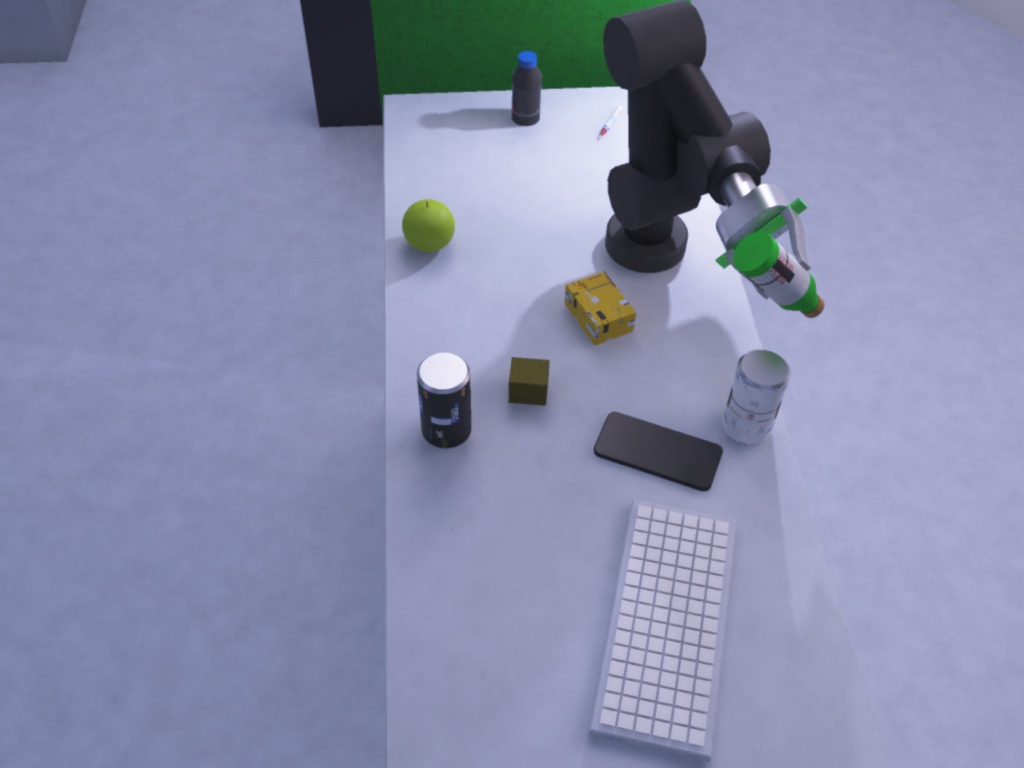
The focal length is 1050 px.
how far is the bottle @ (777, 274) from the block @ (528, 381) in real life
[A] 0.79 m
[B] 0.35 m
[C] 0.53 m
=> [B] 0.35 m
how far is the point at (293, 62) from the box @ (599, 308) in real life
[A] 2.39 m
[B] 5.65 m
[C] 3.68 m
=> [A] 2.39 m
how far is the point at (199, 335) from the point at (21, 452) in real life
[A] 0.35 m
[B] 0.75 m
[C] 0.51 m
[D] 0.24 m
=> [C] 0.51 m
